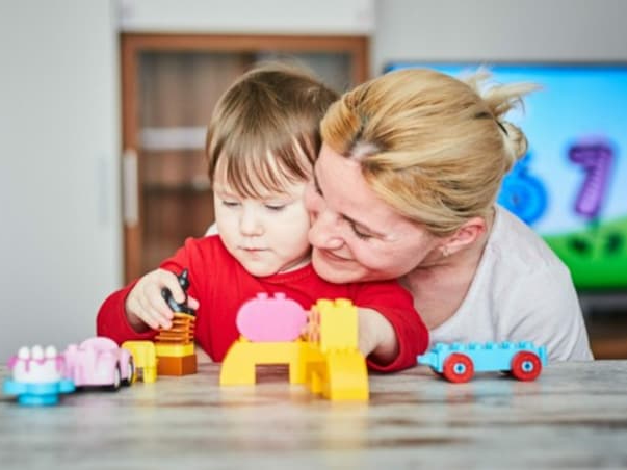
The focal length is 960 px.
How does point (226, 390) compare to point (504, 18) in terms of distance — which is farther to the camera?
point (504, 18)

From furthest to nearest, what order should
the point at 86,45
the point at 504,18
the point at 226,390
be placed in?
1. the point at 504,18
2. the point at 86,45
3. the point at 226,390

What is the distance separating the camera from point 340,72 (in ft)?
12.4

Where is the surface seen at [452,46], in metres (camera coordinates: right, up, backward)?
(0.59, 0.80, -4.10)

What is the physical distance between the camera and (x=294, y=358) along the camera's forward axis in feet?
3.53

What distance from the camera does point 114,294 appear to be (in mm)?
1319

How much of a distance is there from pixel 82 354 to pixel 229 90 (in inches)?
23.2

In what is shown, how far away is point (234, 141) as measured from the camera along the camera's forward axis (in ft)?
4.41

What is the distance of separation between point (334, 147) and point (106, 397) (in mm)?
443

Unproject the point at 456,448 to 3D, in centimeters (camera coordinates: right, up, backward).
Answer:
(11, -16, -72)

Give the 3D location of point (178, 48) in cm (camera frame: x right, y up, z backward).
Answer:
(-51, 71, -364)

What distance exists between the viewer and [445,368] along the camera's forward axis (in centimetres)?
106

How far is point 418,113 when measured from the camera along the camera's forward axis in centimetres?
116

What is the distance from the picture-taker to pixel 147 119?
370 cm

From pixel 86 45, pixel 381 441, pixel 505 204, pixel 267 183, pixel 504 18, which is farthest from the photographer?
pixel 504 18

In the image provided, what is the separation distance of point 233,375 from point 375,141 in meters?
0.34

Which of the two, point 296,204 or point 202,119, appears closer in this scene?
point 296,204

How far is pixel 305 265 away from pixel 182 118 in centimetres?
245

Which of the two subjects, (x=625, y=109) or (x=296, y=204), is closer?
(x=296, y=204)

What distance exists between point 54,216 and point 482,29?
6.43 ft

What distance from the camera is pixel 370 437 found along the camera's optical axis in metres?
0.76

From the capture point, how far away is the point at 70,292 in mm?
3527

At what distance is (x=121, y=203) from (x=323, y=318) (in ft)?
8.99
